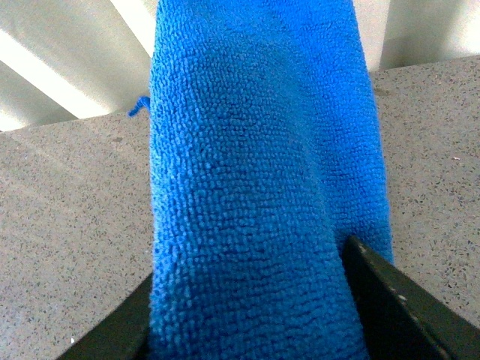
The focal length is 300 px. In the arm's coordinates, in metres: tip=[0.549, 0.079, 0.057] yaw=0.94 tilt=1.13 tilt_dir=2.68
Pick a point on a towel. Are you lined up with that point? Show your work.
Towel: pixel (255, 188)
Going straight down, the gripper lands at: (265, 247)
Gap right in the picture ~ 0.005 m, after correcting for the viewing angle (in raw pixels, the point is left of the landing spot)
Gap up in the picture ~ 0.003 m
Picture right, in the arm's axes = (cos(yaw), sin(yaw)) = (cos(0.94), sin(0.94)) = (0.590, 0.808)
Picture up, in the arm's axes = (-sin(yaw), cos(yaw)) = (-0.808, 0.590)
Move = gap right * picture right + gap up * picture up = 0.005 * (0.590, 0.808) + 0.003 * (-0.808, 0.590) = (0.001, 0.006) m
Goal = tip + move = (0.549, 0.079) + (0.001, 0.006) = (0.550, 0.085) m
Distance to move = sqrt(0.001**2 + 0.006**2) = 0.006 m
Lined up (within 0.02 m)? 0.006 < 0.02, so yes
